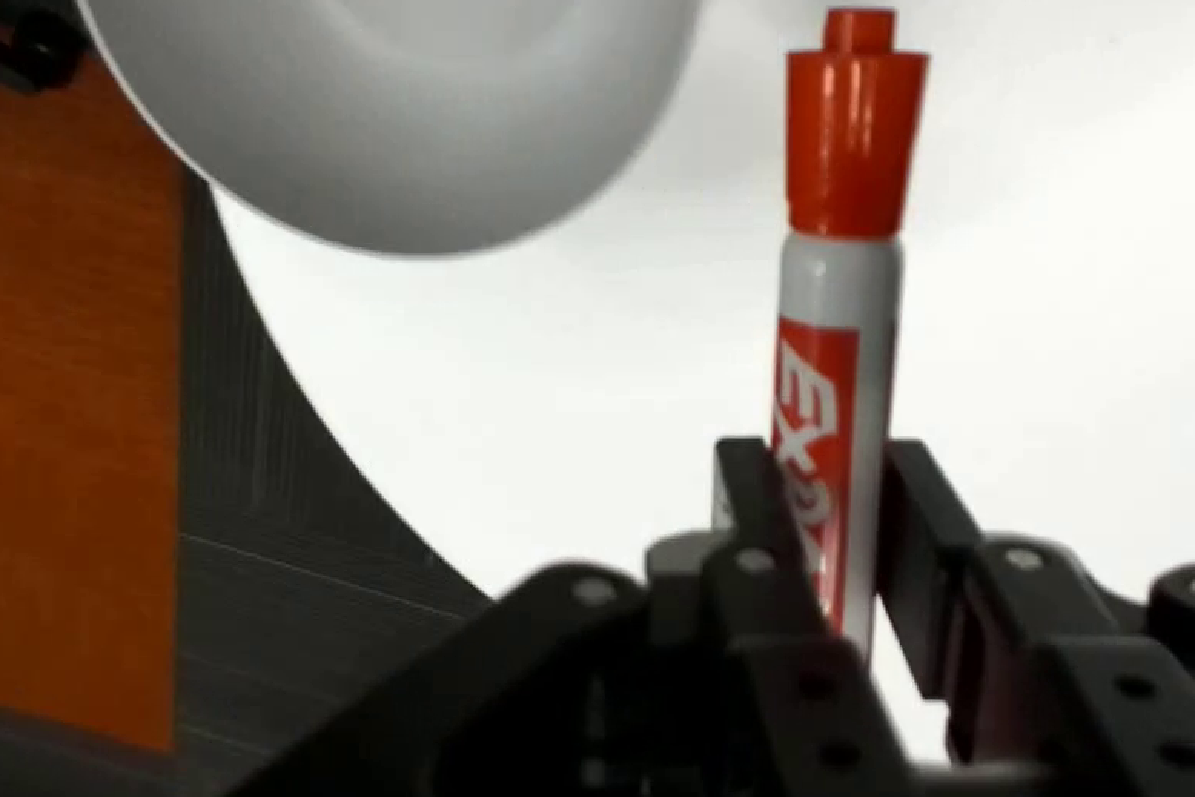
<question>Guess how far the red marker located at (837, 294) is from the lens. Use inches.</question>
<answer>5.9 inches</answer>
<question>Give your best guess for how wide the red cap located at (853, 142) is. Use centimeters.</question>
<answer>1.6 centimeters</answer>
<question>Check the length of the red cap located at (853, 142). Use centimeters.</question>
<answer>2.9 centimeters</answer>
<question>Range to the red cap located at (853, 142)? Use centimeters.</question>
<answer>14.3 centimeters</answer>
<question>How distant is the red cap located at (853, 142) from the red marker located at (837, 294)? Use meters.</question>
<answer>0.020 meters</answer>
